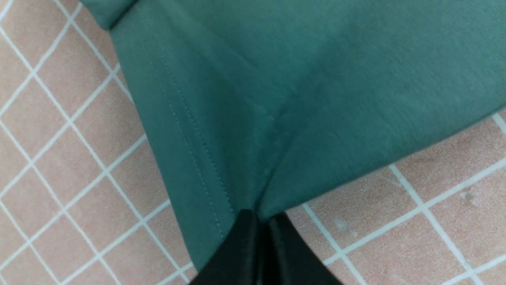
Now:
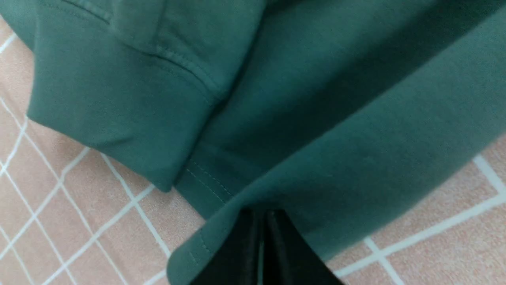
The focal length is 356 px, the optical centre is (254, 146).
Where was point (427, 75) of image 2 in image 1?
out of view
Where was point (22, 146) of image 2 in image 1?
[66, 40]
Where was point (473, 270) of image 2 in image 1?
out of view
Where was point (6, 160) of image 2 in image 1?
[41, 60]
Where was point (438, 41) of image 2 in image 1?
out of view
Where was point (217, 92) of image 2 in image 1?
out of view
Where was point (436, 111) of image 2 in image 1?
out of view
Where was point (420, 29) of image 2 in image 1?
out of view
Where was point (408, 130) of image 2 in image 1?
out of view
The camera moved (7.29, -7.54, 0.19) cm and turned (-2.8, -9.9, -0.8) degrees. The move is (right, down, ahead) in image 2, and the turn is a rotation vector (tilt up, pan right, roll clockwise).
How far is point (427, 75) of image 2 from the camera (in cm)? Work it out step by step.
In image 1: out of view, so can't triangulate
Depth ≈ 10.0 cm
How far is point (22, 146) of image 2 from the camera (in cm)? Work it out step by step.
In image 1: (66, 40)
Lens distortion: small
Without the rotation = (66, 40) rotated by (2.8, 9.9, 0.8) degrees = (138, 27)
Parallax in y = 27 − 146 = -119 px
Pixels from centre = 27 − 146 = -119 px
Depth = (focal length × move down − pixels from centre × move ahead) ÷ parallax = (356 × (-7.54) − (-119) × 0.19) ÷ (-119) = (-2684.24 − (-22.61)) ÷ (-119) = -2661.63 ÷ (-119) = 22.4 cm
